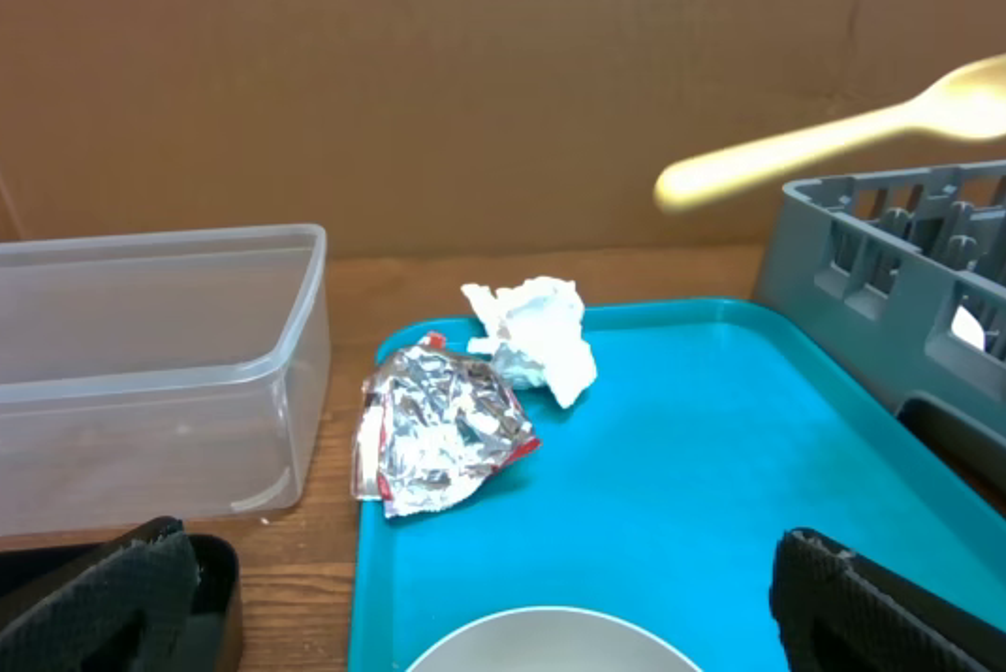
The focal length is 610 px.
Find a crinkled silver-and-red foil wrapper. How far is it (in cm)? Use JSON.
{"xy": [442, 435], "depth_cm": 31.9}
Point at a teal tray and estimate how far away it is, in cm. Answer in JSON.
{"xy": [723, 445], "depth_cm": 35.7}
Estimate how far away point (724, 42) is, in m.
0.527
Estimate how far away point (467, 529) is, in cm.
30.9
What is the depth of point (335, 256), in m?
0.625
